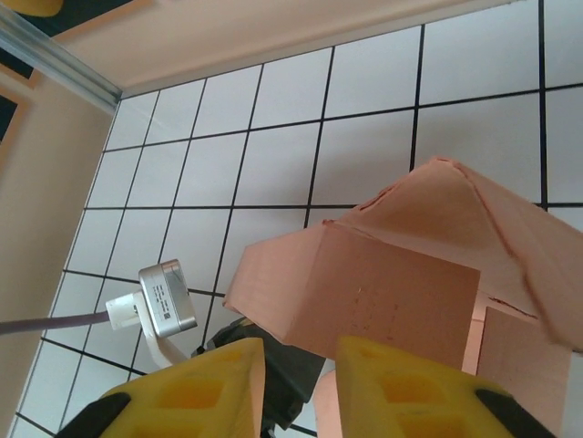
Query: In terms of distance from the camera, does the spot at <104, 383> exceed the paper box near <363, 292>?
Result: yes
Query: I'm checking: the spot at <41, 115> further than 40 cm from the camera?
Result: yes
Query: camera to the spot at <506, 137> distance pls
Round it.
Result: around 30 cm
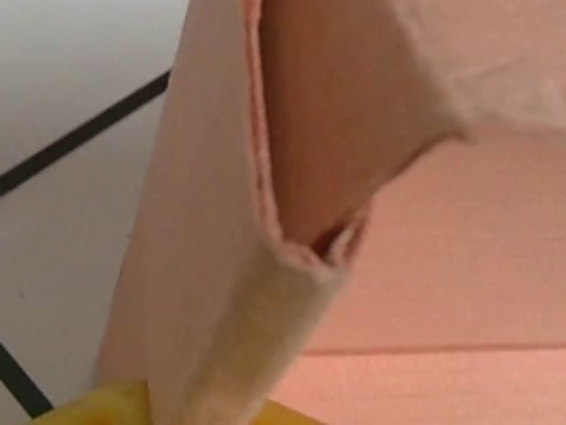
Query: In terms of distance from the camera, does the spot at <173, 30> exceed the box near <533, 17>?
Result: yes
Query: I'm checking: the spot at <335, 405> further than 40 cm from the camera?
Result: no
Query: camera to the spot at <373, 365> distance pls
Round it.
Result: around 15 cm
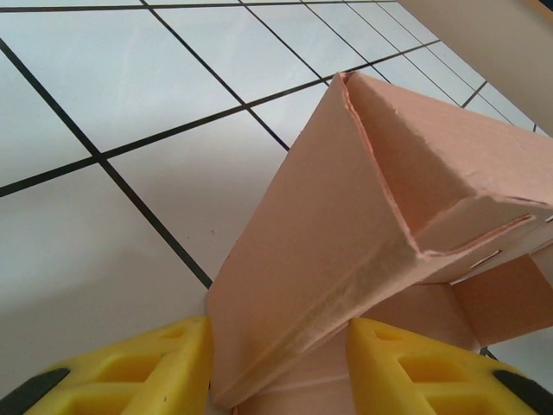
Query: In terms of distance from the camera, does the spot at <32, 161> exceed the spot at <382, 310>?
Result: no
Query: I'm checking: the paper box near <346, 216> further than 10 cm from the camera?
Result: no
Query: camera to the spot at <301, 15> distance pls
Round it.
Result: around 35 cm
